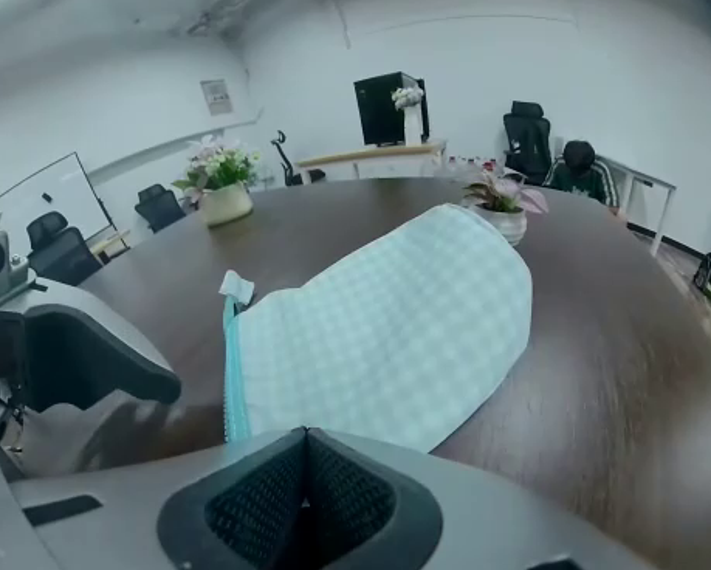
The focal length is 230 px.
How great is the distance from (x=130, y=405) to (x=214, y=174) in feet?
1.50

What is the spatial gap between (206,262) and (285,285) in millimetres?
183

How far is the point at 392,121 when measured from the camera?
4.861ft

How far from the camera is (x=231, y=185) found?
0.46 m

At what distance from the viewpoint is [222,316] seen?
0.20 metres

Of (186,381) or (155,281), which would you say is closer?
(186,381)

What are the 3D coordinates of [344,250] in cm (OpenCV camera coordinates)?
(-1.2, -4.2, 28.2)

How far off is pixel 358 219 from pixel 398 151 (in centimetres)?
124.5

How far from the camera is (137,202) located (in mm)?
2040

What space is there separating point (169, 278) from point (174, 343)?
0.18 m

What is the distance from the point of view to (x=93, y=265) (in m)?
1.18

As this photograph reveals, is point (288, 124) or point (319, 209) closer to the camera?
point (319, 209)

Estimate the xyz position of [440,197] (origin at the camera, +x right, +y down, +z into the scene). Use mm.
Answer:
(156, -158, 418)

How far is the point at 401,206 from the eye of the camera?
15.39 inches

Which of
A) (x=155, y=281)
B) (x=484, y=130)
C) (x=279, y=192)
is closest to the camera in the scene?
(x=155, y=281)

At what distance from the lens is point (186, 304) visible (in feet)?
0.75

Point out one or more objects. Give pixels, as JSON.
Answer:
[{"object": "pouch", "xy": [388, 330]}]

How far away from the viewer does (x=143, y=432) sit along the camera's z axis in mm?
99
